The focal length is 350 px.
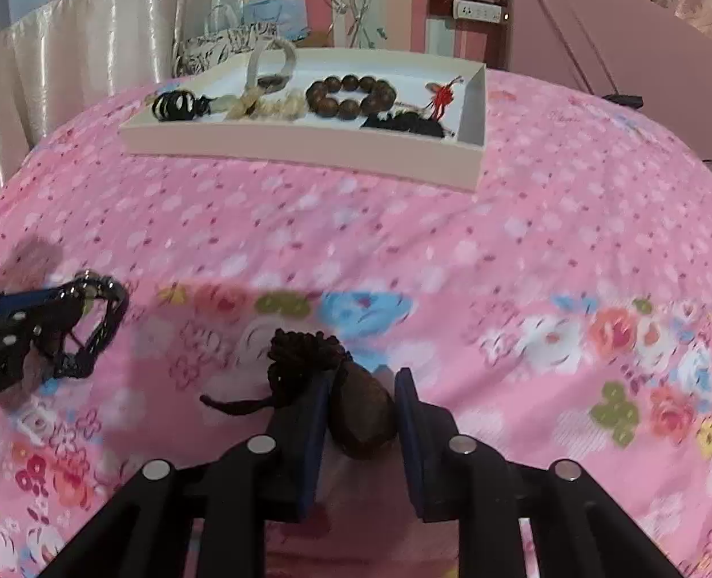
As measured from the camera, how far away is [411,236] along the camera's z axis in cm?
18.9

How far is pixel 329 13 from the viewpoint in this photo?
0.848 meters

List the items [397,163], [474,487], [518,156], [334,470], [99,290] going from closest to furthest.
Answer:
[474,487], [334,470], [99,290], [397,163], [518,156]

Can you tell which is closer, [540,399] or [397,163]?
[540,399]

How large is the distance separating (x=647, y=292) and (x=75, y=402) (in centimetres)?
31.4

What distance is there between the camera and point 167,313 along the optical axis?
15.9 centimetres

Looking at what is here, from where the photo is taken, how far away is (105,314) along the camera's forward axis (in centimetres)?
15.7

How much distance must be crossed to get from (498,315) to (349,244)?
85mm

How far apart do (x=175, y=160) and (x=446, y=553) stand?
12.91 inches

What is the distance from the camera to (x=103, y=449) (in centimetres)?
11.1

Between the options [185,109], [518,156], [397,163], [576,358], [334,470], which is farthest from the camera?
[185,109]

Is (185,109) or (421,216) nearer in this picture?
(421,216)

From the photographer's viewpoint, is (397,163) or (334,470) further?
(397,163)

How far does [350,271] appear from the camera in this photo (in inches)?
6.88

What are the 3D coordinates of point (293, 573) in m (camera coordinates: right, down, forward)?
(-0.021, 0.095, 0.088)

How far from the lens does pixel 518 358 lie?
0.139m

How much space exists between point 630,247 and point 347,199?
0.192m

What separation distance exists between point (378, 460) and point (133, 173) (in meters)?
0.303

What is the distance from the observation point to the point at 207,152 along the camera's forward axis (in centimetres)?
25.7

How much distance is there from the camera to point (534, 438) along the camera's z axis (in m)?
0.115

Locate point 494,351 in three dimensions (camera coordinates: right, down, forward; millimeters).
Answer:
(59, 27, 142)

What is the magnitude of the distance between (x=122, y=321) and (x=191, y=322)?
0.045 m

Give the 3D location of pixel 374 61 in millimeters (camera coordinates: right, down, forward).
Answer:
(22, -280, 369)
